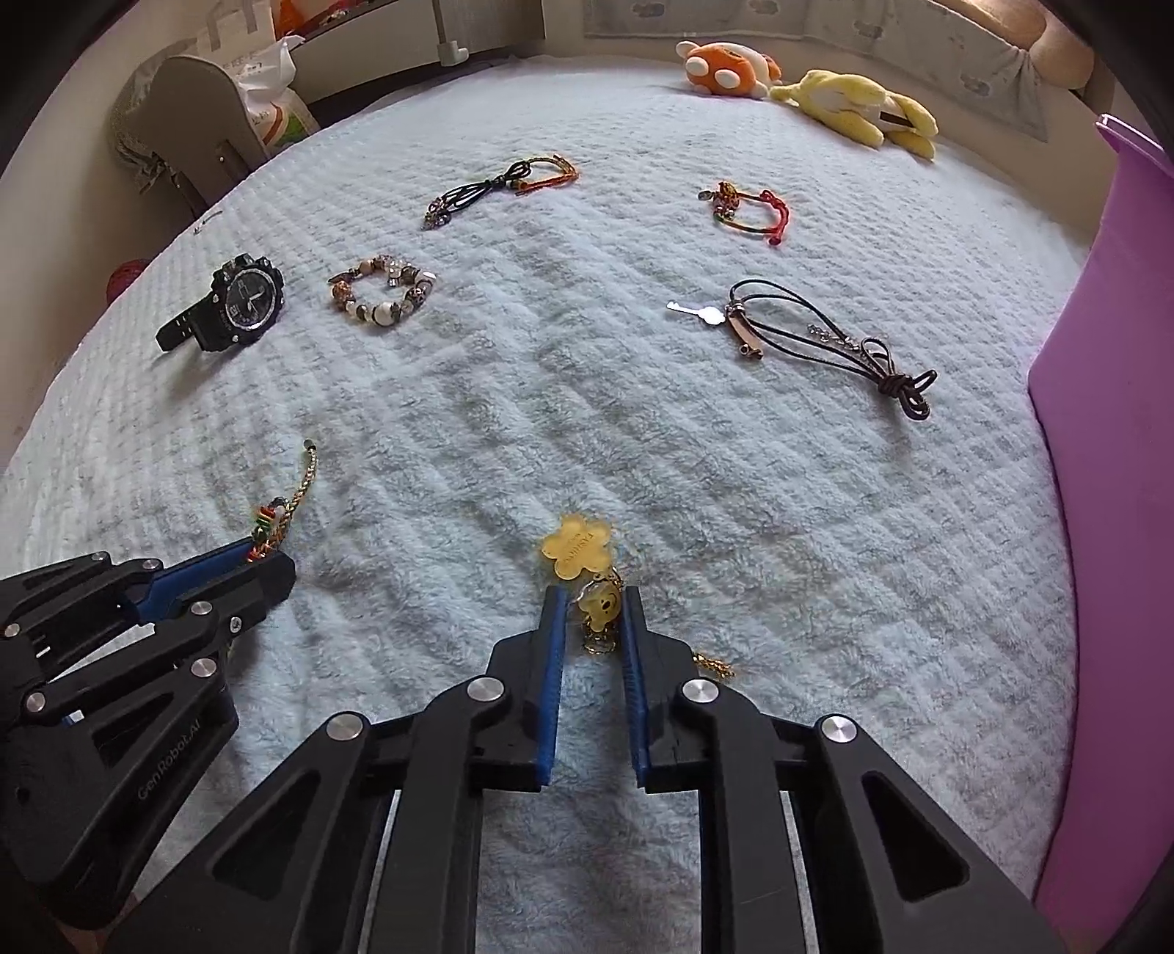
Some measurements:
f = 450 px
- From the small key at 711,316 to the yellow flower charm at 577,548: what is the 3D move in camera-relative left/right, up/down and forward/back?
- Left: 0.055 m, down: 0.092 m, back: 0.049 m
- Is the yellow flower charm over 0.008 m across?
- Yes
